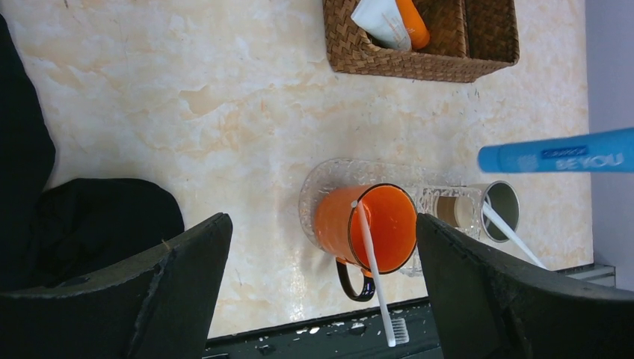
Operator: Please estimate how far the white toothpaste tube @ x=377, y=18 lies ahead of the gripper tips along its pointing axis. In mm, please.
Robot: Around 244mm.
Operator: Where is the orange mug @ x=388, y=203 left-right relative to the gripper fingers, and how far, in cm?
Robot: Right 7.2cm.
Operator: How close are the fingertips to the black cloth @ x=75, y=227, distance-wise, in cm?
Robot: Around 21.4cm.
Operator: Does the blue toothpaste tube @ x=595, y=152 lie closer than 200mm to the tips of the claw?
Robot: No.
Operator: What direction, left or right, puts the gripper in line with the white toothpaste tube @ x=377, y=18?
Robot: Right.
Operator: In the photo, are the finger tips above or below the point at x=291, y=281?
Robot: Above.
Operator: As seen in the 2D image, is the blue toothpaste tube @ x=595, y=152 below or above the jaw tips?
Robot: Above.
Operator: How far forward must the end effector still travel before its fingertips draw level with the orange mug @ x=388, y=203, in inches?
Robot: Around 5.0in.
